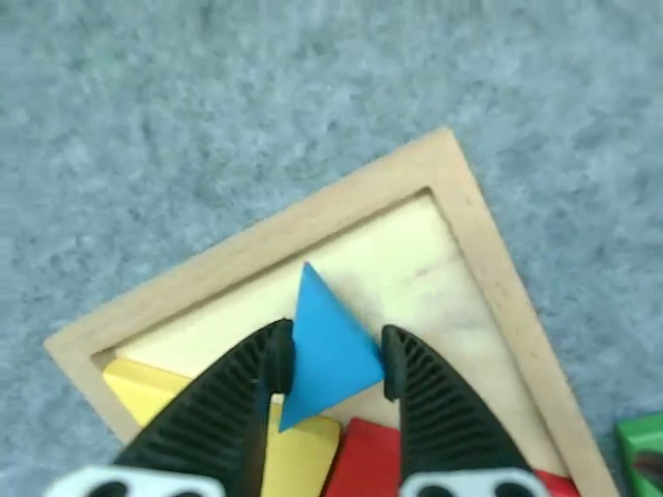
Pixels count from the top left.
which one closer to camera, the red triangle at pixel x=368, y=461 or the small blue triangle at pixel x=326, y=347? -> The small blue triangle.
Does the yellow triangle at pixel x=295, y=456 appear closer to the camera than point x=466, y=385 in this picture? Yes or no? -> No.
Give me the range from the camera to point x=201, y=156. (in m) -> Around 0.121 m.
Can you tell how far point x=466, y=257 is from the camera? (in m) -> Around 0.118 m.
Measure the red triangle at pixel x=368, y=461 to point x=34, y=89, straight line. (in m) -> Around 0.133 m.
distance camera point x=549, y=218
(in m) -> Around 0.116 m.
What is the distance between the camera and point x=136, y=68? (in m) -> Around 0.115 m.
